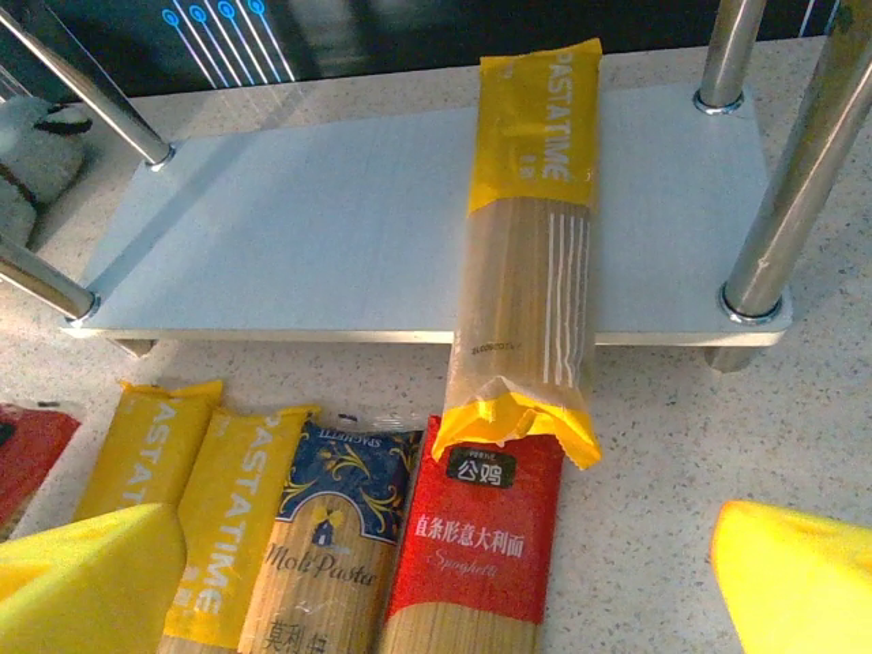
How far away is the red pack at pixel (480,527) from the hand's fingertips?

217 millimetres

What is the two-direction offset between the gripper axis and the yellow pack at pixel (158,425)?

left by 206 millimetres; down by 159 millimetres

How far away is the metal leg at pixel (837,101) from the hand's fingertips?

193 millimetres

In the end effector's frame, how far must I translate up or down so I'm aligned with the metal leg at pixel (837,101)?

up by 63 millimetres

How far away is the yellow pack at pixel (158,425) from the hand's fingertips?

358 millimetres

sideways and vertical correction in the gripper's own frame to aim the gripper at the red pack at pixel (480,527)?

right by 21 millimetres; down by 156 millimetres

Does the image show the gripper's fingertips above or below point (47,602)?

above

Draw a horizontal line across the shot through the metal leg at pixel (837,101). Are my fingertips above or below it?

below

